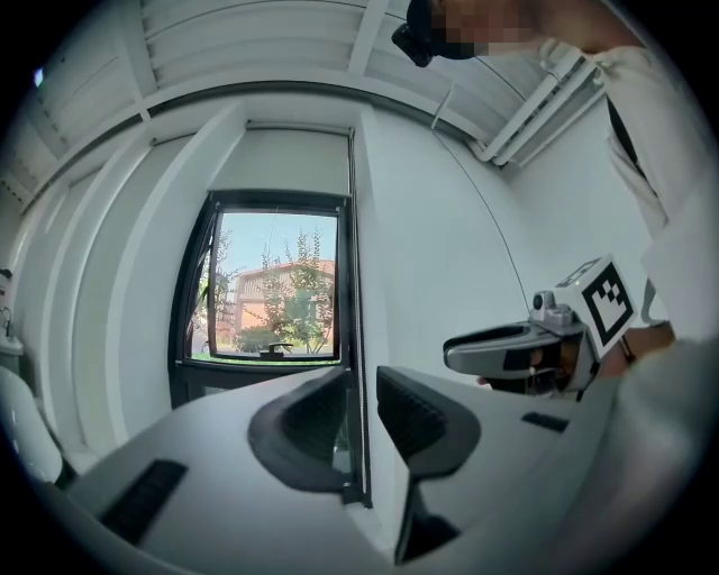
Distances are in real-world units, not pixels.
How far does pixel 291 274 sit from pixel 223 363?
20.25 inches

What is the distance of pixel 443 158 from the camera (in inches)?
33.68

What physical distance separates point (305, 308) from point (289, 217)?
1.684ft

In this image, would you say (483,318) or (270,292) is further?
(270,292)

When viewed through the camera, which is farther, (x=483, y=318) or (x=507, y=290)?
(x=507, y=290)

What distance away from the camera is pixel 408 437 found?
0.070m

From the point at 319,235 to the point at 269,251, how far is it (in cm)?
28.6

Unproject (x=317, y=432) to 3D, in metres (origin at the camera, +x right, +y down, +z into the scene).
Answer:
(-0.022, 0.078, 0.071)

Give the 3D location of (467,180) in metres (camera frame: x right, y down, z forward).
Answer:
(0.681, -0.665, 0.857)

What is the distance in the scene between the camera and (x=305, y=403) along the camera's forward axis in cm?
6.5

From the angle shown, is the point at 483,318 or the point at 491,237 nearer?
the point at 483,318

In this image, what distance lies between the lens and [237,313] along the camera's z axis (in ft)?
2.424

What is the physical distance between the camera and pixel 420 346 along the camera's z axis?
433 mm

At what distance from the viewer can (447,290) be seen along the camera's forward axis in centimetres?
51.9

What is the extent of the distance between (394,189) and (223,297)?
0.949 meters

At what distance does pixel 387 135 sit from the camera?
75.8cm

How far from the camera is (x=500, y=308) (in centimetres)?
58.4

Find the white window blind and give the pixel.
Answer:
(287,161)
